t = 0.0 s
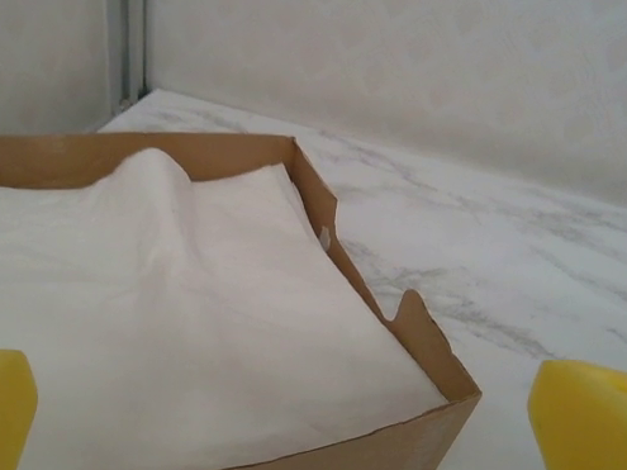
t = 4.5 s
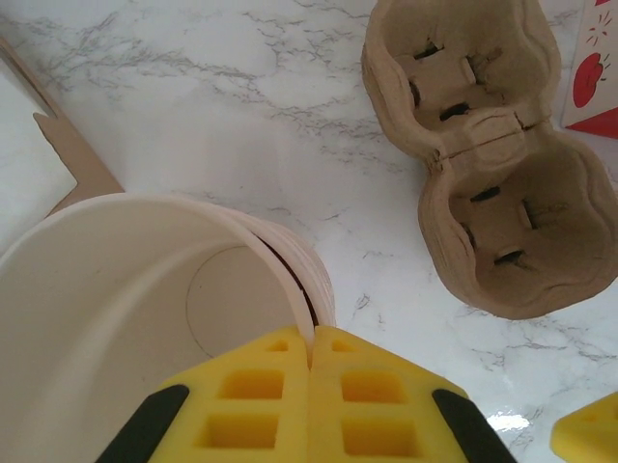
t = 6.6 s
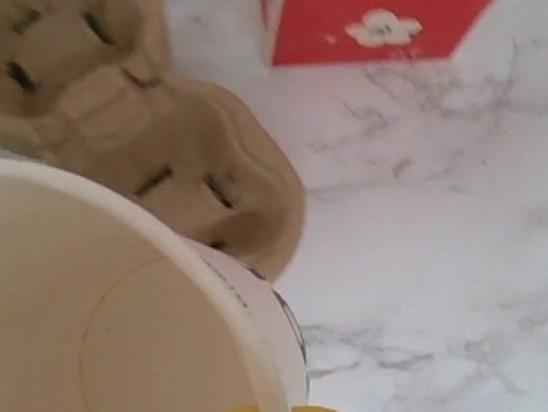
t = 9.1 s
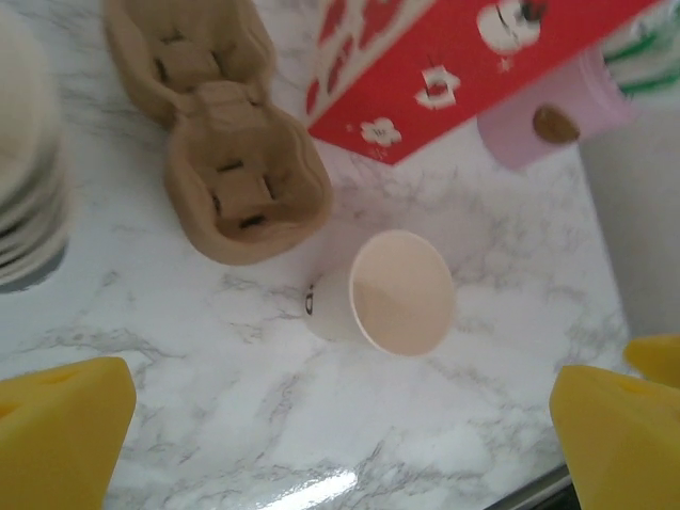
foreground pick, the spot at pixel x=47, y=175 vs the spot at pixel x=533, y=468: the spot at pixel x=47, y=175
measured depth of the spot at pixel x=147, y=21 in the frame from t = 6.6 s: 335 mm
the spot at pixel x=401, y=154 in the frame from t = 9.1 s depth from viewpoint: 414 mm
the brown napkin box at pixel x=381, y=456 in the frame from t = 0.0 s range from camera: 182 mm
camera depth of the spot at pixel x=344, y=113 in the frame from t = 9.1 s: 361 mm
